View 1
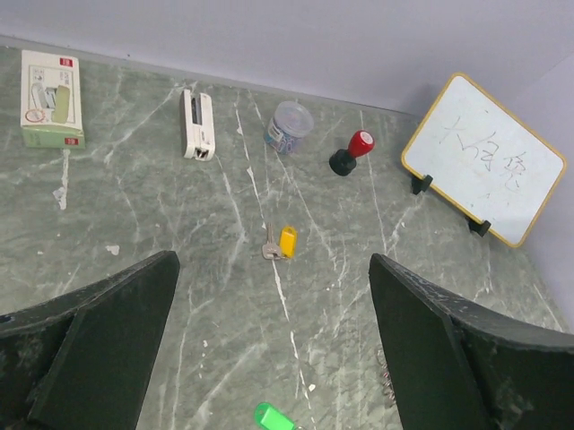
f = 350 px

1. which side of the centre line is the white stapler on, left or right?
left
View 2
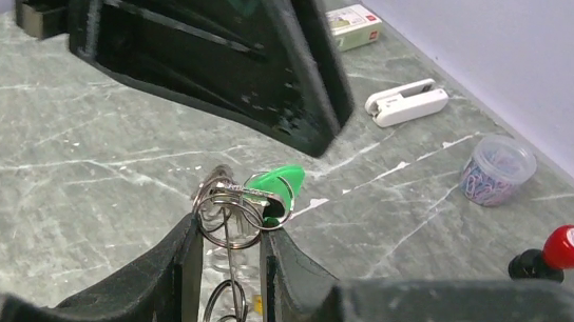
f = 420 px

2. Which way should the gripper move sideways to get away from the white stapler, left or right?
left
